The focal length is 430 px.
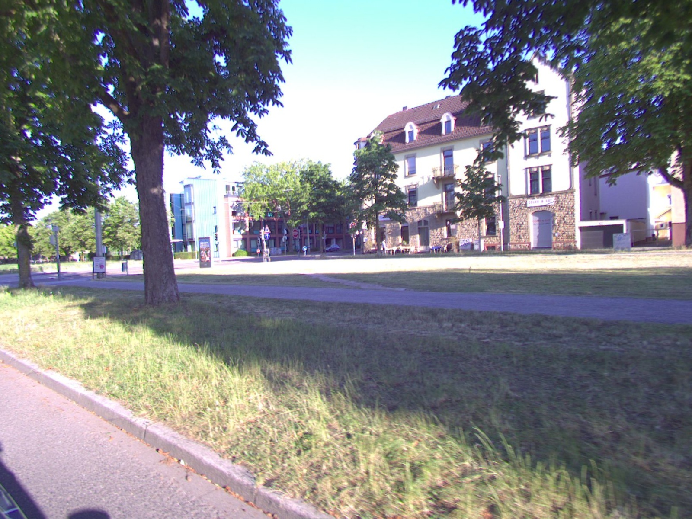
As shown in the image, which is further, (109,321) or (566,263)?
(566,263)

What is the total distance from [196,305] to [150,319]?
4.44 ft

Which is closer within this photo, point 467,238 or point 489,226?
point 467,238

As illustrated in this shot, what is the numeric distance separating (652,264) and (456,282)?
8180mm

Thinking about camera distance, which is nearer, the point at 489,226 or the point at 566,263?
the point at 566,263

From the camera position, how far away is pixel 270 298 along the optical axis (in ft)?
32.5

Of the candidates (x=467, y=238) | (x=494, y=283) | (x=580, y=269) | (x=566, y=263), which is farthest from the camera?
(x=467, y=238)

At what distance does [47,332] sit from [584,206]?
143 ft

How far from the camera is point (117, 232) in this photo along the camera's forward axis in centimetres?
5983

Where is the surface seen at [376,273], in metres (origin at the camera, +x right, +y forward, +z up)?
(1.19, 17.58, -0.56)

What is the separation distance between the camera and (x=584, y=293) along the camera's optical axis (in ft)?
27.6

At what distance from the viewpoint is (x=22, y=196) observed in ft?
50.6

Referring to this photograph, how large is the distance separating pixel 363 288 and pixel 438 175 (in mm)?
37283

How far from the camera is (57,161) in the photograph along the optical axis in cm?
1711

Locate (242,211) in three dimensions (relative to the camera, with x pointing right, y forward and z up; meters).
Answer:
(-18.73, 76.61, 8.44)

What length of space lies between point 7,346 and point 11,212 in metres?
15.6

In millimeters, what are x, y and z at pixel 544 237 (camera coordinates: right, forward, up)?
(17899, 40319, 1913)

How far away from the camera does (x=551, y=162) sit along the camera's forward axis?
3952 centimetres

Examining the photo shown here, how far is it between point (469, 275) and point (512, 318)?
8.17m

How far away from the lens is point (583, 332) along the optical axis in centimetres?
545

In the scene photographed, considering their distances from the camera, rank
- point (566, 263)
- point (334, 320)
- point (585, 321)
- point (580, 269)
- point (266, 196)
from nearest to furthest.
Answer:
point (585, 321), point (334, 320), point (580, 269), point (566, 263), point (266, 196)

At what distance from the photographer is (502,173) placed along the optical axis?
42.3 meters

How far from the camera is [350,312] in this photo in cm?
778
